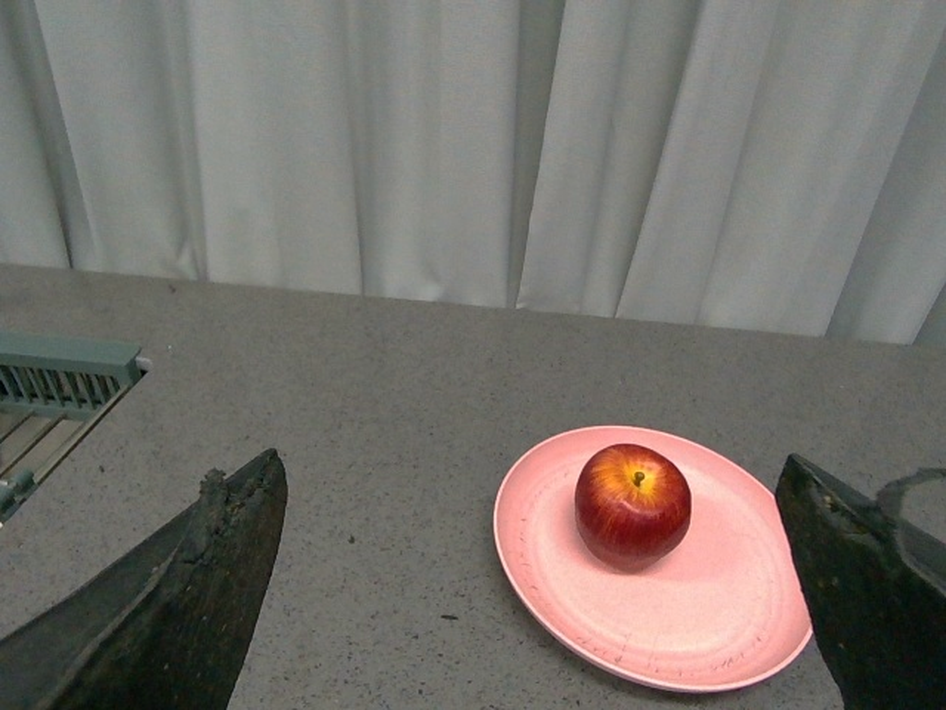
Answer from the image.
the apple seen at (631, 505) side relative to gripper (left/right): Right.
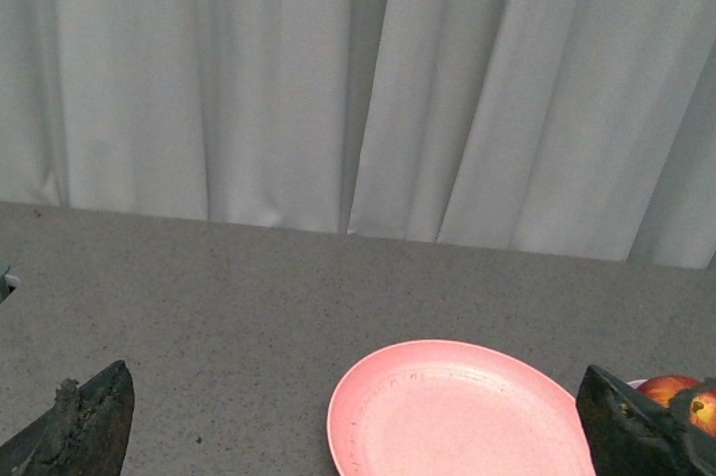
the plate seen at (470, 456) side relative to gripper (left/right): Right.
